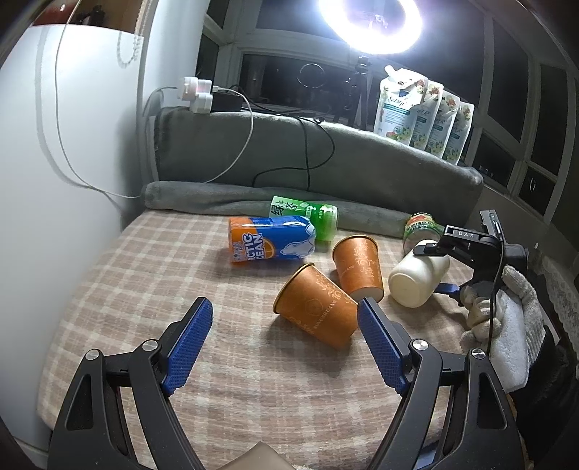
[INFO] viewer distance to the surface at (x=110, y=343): 168 mm
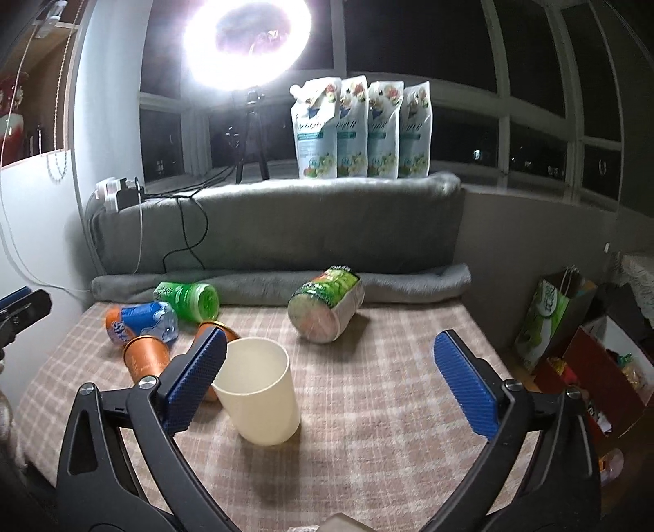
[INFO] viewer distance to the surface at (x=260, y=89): 425 mm
